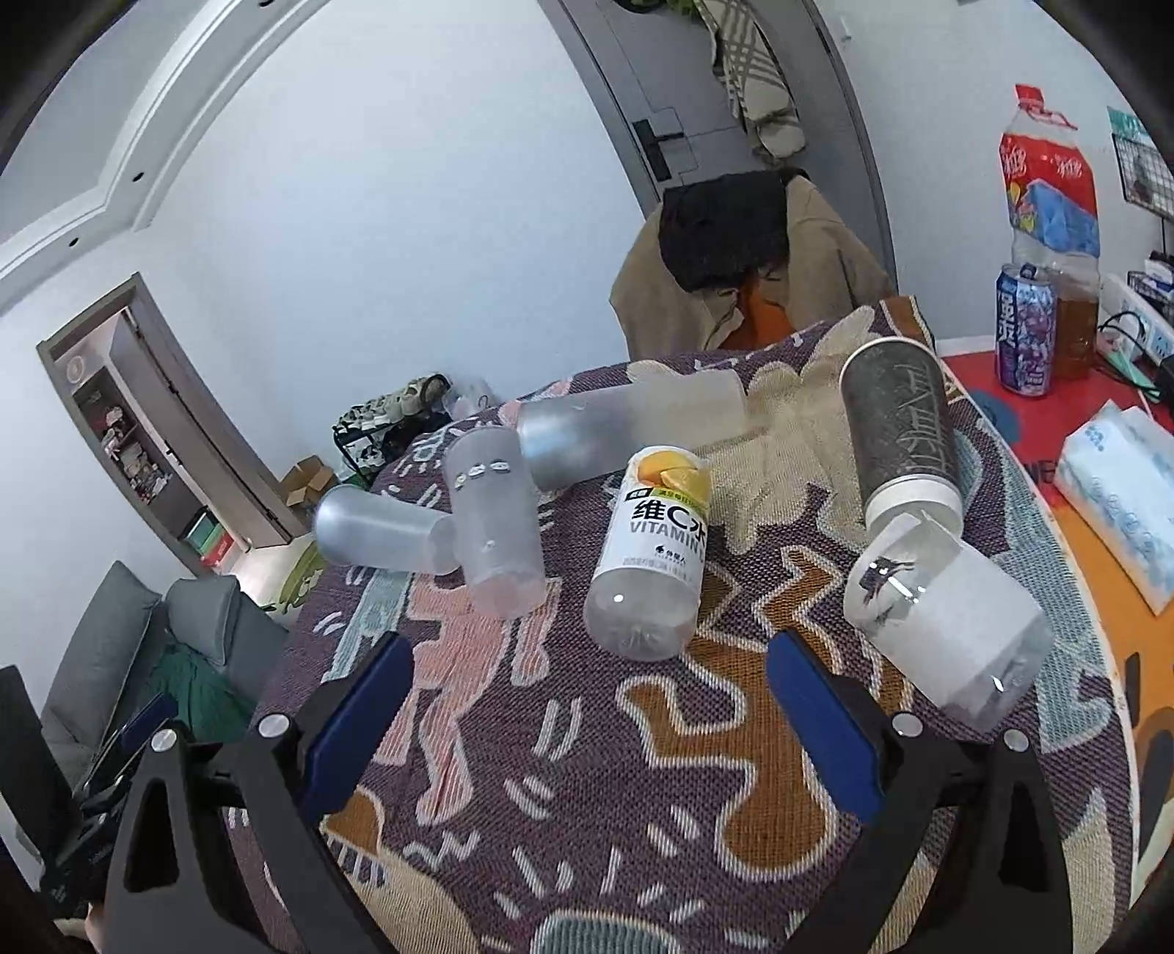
Q1. If this photo were rotated 90 degrees clockwise, would the vitamin bottle at (654, 551) be above or below the dark tumbler?
A1. above

Q2. Does hugging the right side of the frame give less or more clearance from the dark tumbler than hugging the left side?
A2. less

